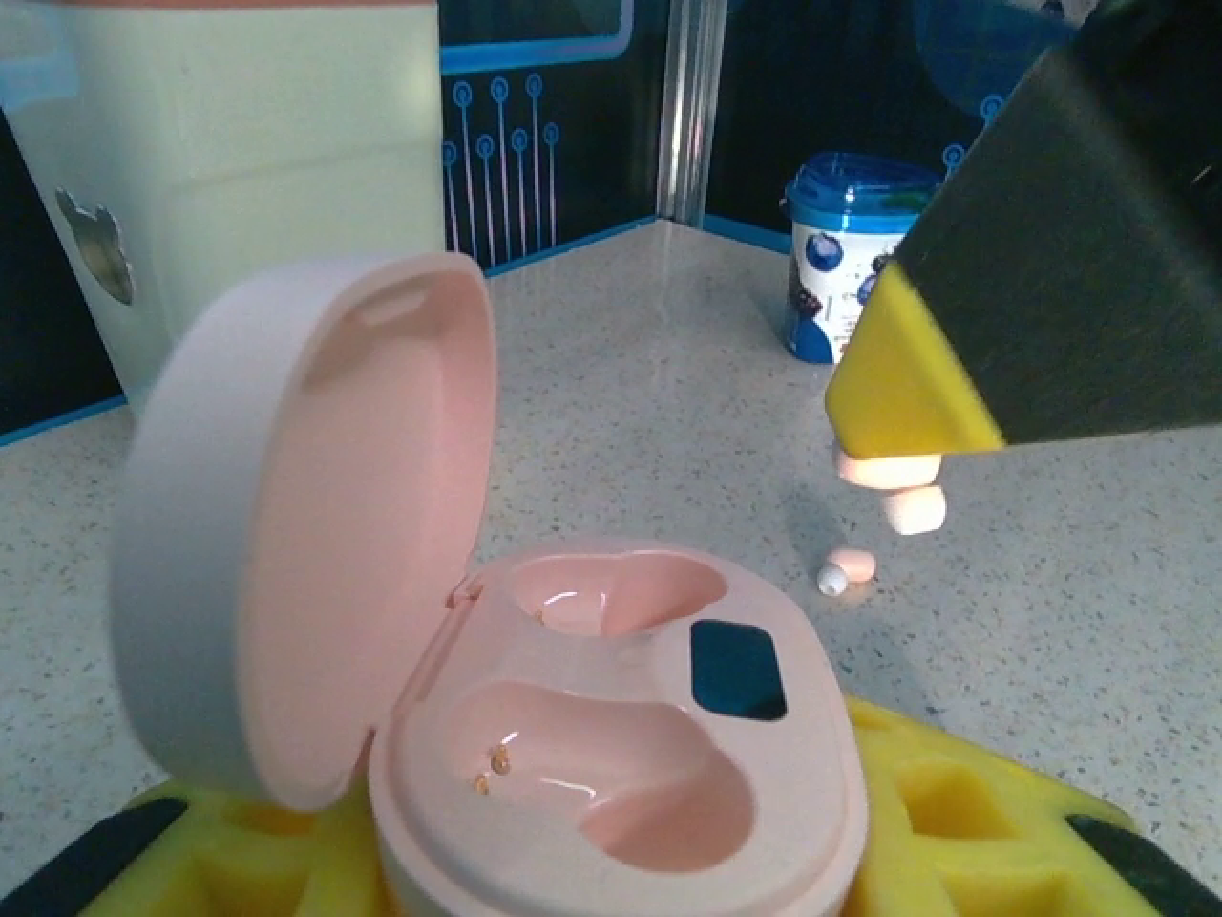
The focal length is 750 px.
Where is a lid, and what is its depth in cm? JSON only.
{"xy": [308, 482], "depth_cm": 6.3}
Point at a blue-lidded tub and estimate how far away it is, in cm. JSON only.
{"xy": [850, 201], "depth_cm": 41.5}
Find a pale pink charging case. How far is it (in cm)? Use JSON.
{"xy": [312, 640], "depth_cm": 6.2}
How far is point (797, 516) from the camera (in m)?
0.35
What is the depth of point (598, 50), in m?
0.63
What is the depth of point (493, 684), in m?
0.06
